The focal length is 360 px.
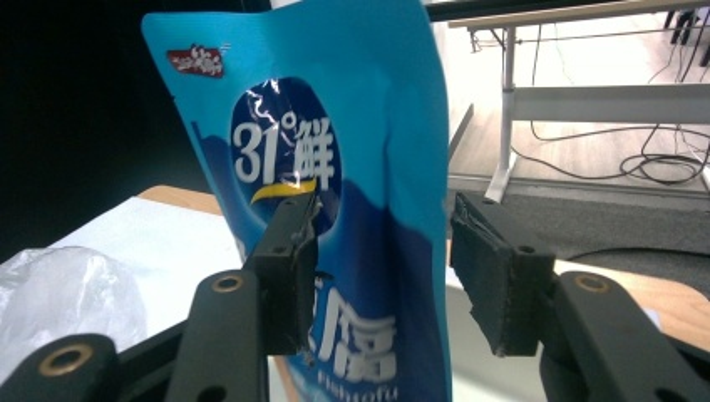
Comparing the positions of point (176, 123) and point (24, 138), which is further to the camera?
point (176, 123)

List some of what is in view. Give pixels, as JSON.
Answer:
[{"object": "pouch", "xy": [369, 168]}]

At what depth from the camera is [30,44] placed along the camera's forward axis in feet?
3.467

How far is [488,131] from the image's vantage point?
6.771 feet

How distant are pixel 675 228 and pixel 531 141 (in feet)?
2.547

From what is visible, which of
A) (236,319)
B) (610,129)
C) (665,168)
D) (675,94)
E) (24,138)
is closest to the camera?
(236,319)

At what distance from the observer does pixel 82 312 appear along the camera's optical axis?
0.338m

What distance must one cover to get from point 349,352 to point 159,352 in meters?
0.080

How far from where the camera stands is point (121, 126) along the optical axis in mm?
1310

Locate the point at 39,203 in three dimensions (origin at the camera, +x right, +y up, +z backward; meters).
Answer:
(-0.999, -0.004, -1.146)

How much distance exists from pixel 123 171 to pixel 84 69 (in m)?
0.363

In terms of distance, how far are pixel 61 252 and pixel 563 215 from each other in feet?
4.880

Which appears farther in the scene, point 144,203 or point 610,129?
point 610,129

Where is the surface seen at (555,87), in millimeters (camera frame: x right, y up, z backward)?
(780, 442, -1398)

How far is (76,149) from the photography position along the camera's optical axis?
3.944ft

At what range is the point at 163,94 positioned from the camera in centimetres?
142.1

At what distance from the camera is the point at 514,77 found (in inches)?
57.90

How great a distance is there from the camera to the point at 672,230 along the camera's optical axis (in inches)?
48.54
